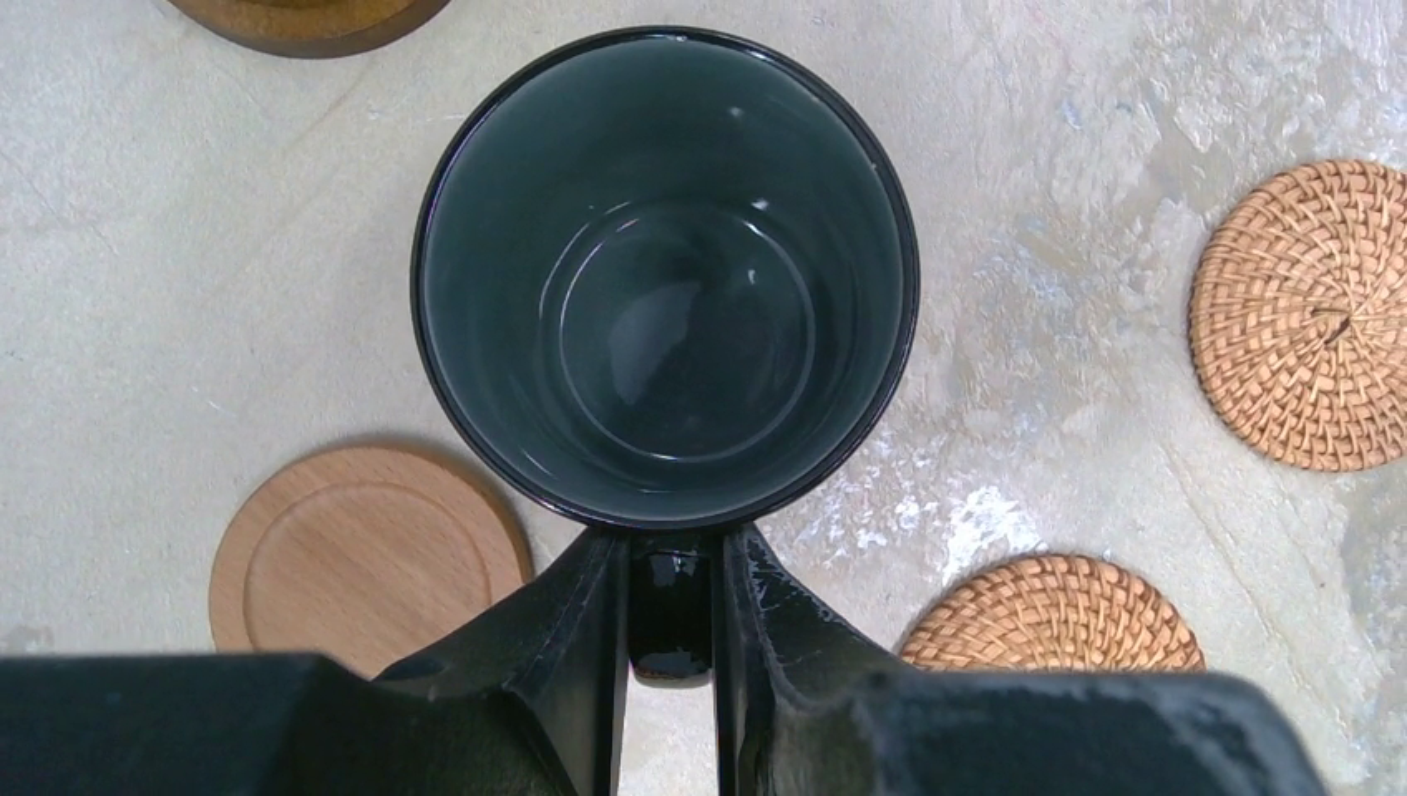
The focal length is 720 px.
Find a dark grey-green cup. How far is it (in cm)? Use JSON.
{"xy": [664, 274], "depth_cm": 15.6}
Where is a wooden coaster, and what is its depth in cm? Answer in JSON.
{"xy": [365, 556], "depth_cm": 20.4}
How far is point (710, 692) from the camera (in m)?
0.217
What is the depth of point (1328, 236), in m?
0.223
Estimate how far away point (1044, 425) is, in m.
0.223
